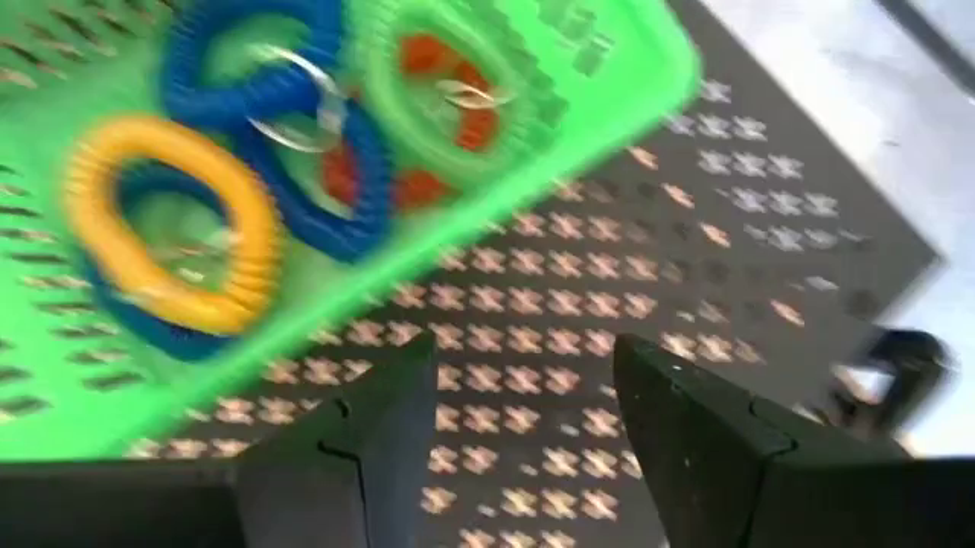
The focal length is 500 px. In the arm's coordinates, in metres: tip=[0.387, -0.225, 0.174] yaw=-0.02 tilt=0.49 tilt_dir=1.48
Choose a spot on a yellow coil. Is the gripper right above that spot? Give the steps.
Yellow coil: at (218, 312)
Spot straight below the gripper: (516, 351)
Error right in the picture ≈ -0.074 m
Error up in the picture ≈ 0.010 m
Picture right, in the arm's axes = (cos(yaw), sin(yaw)) = (cos(-0.02), sin(-0.02)) = (1.000, -0.020)
Picture up, in the arm's axes = (-sin(yaw), cos(yaw)) = (0.020, 1.000)
Move = error right · picture right + error up · picture up = -0.074 · (1.000, -0.020) + 0.010 · (0.020, 1.000) = (-0.074, 0.011) m
Target = tip + move = (0.387, -0.225) + (-0.074, 0.011) = (0.313, -0.214) m
Length of the move = √((-0.074)² + 0.011²) = 0.075 m
Lined up (within 0.02 m)? 0.075 ≥ 0.02, so no
